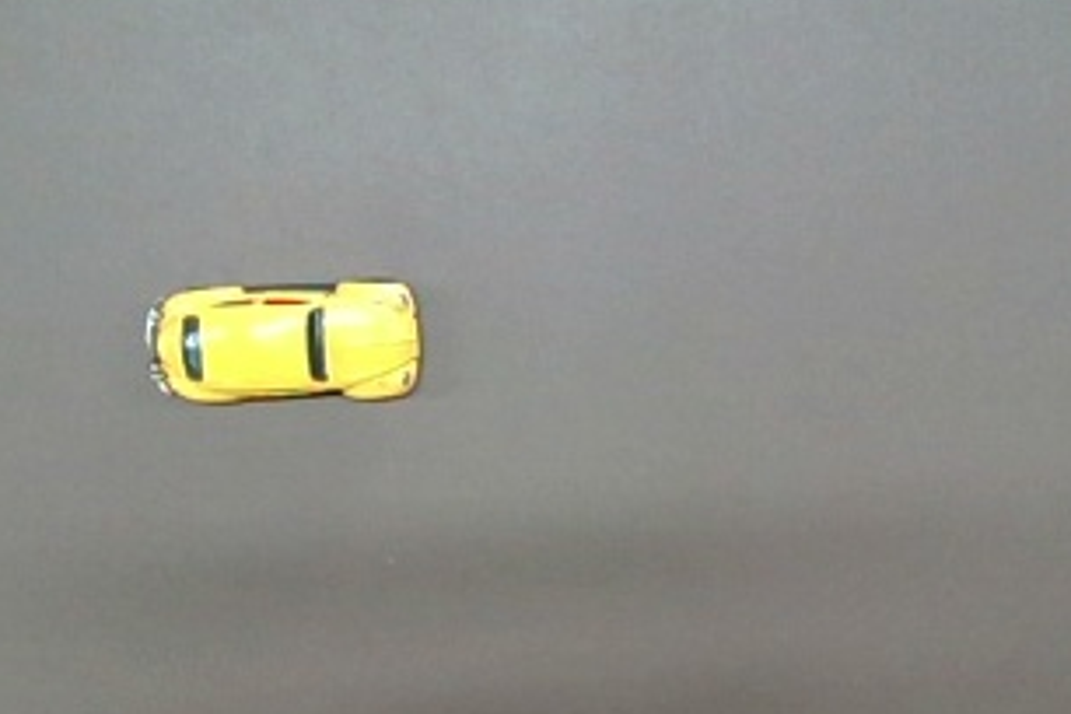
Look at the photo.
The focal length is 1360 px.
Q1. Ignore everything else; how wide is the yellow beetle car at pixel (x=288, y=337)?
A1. 4.5 centimeters

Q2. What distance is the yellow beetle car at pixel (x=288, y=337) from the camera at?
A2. 53.5 centimeters

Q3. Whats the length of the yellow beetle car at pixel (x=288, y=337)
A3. 10.9 centimeters

